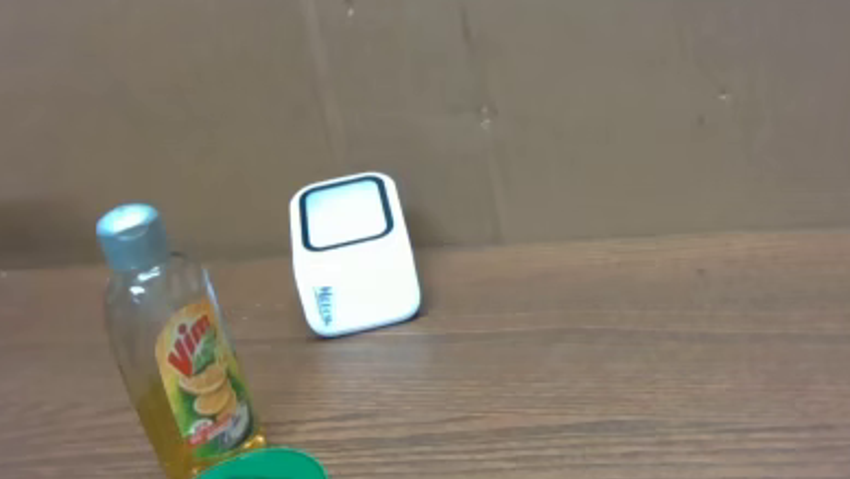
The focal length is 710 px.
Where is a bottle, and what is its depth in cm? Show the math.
Position in the image: (171, 346)
Edges: (114, 358), (222, 320)
Size in the image = √((222 − 114)² + (358 − 320)²) = 114 px
True size ≈ 5.9 cm
Depth = focal length × true size ÷ size in the image = 710 × 5.9 ÷ 114 = 36.7 cm
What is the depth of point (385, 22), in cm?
59.5
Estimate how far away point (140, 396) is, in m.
0.382
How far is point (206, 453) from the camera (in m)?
0.389
